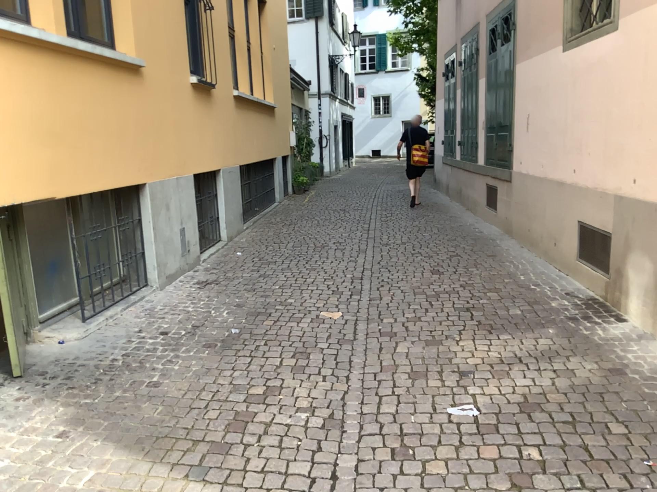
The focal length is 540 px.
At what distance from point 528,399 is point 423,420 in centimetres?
61

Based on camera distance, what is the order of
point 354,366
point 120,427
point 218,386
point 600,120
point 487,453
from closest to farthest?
point 487,453
point 120,427
point 218,386
point 354,366
point 600,120

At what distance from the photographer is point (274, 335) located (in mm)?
4055

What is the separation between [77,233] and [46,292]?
1.61 feet

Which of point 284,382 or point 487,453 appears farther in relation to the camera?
point 284,382

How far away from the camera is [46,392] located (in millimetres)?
3160

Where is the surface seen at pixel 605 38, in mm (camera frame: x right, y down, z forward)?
(2221, -1635, 4273)

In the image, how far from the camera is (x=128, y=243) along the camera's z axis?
4820 millimetres

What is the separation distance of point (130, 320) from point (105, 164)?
1257mm

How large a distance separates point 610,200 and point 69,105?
410cm

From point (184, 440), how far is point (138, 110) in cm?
317

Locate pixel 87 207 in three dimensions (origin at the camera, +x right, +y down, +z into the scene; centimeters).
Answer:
(-183, -30, 421)

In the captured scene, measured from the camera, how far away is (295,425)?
2822 mm

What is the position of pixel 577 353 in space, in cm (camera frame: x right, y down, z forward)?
(162, 69, 346)

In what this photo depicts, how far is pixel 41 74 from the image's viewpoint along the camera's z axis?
3.52 metres

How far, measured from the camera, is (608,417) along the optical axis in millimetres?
2725

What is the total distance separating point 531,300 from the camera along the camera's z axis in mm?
4582

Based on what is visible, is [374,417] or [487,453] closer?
[487,453]

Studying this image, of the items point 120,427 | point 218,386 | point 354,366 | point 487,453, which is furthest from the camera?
point 354,366

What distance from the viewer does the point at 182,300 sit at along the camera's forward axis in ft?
16.0

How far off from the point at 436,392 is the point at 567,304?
1883mm

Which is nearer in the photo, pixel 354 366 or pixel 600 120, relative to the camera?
pixel 354 366

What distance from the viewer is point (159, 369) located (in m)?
3.48
